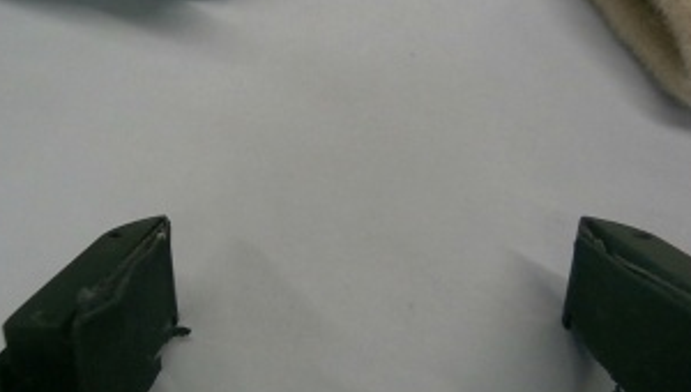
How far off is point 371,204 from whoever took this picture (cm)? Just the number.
11.9

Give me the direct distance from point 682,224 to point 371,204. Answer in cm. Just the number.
7.5

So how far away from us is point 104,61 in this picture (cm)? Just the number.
14.0

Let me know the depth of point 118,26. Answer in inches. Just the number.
5.8

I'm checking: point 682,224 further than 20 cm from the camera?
No

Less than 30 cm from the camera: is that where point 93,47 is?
Yes

